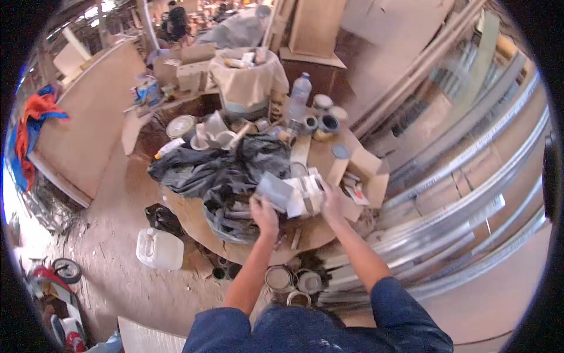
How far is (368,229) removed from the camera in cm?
97.7

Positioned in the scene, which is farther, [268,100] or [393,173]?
[393,173]

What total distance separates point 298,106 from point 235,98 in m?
0.341

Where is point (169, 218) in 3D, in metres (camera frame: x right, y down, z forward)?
(-0.882, 0.319, 1.197)

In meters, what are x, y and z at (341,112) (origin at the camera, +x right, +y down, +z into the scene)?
(0.335, -0.366, 0.932)

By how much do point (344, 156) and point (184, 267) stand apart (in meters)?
1.473

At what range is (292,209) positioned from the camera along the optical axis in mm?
650

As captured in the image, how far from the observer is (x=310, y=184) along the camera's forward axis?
702mm

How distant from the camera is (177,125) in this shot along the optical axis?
73.3 cm

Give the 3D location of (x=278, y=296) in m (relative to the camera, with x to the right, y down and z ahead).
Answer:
(-0.028, 0.852, 1.097)

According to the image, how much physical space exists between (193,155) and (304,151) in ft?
1.801

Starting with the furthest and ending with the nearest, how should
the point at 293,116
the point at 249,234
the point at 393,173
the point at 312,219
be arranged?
the point at 393,173 > the point at 293,116 > the point at 312,219 > the point at 249,234

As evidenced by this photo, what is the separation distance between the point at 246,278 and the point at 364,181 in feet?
2.132

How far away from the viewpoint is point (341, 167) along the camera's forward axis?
2.494 feet

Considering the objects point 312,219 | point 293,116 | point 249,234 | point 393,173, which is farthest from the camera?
point 393,173

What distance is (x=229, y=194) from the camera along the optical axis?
2.074 ft

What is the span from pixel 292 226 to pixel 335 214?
25.8cm

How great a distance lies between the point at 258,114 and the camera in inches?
34.56

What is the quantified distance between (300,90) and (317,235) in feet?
2.301

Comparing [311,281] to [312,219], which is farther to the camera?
[311,281]

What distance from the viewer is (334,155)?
0.939 metres

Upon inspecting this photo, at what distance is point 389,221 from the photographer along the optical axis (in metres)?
0.905

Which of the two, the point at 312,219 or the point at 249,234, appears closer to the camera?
the point at 249,234
